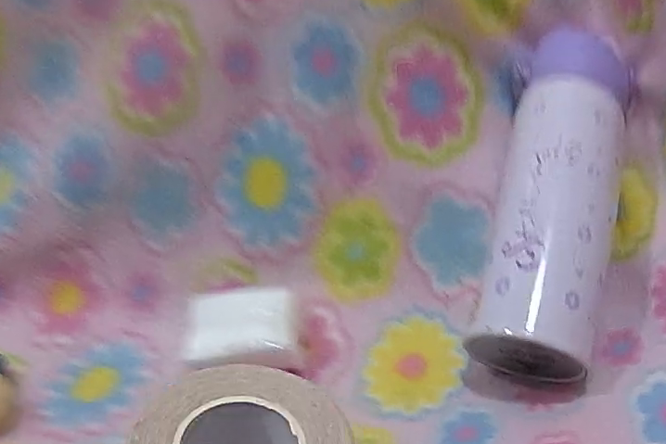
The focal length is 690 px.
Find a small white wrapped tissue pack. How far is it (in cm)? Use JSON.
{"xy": [241, 326], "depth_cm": 36.5}
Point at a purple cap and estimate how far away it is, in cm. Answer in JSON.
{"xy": [578, 58], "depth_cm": 32.8}
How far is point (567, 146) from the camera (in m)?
0.308
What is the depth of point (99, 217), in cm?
43.7
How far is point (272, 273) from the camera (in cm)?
41.2
